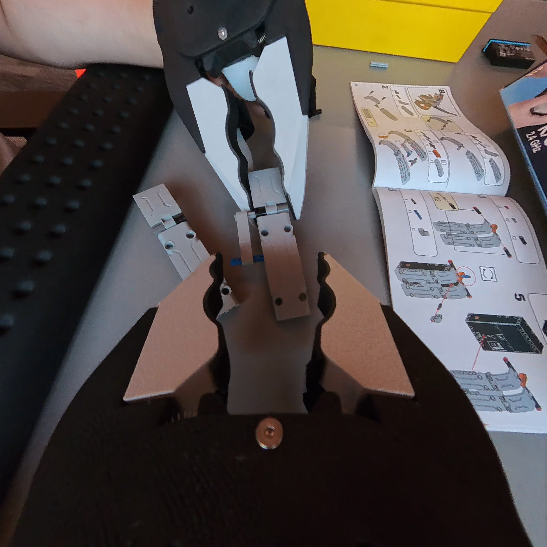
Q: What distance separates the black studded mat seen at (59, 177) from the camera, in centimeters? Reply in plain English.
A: From where the picture was taken, the black studded mat seen at (59, 177) is about 17.7 centimeters away.
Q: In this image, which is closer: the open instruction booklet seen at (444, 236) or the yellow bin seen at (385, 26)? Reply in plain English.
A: Depth-wise, of the open instruction booklet seen at (444, 236) and the yellow bin seen at (385, 26), the nearer is the open instruction booklet.
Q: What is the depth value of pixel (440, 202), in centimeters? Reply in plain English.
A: The camera sees pixel (440, 202) at a depth of 19.8 centimeters.
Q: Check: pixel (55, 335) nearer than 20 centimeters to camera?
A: yes
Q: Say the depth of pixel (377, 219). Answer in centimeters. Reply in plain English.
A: Pixel (377, 219) is at a depth of 19.9 centimeters.
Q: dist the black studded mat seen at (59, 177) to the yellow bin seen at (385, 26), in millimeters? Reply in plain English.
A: The direct distance between the black studded mat seen at (59, 177) and the yellow bin seen at (385, 26) works out to 411 millimeters.
